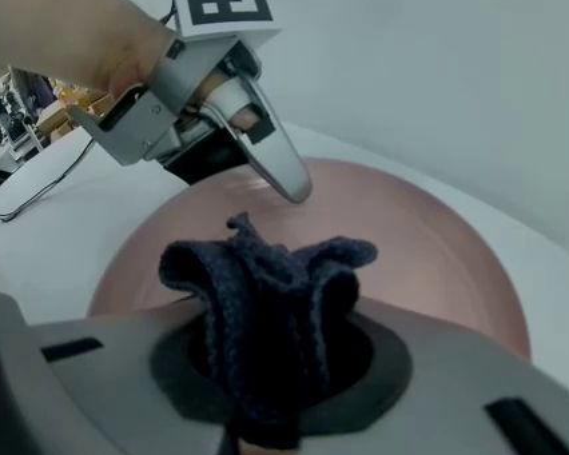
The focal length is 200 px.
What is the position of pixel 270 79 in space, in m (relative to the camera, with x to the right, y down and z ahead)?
(-0.028, -0.274, 0.311)

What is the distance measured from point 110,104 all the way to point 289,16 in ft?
0.99

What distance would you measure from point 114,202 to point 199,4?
233mm

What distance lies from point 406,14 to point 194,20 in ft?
0.90

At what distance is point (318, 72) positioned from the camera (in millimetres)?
266

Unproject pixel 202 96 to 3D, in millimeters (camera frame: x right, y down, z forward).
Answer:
(-54, -82, 106)

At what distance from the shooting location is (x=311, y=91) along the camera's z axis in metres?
0.30

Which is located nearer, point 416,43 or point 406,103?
point 416,43

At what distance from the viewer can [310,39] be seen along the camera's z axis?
0.743 ft

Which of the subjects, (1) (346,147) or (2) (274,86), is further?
(2) (274,86)

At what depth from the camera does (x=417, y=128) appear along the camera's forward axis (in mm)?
260

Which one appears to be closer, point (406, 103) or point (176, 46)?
point (176, 46)

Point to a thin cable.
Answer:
(51,187)

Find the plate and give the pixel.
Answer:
(433, 251)

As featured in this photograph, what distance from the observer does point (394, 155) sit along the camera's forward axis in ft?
1.04

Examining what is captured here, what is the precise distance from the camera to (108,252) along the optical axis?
0.18 meters

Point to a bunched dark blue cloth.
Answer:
(269, 296)

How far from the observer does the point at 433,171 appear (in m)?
0.30

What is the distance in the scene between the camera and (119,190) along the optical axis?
21.5 centimetres
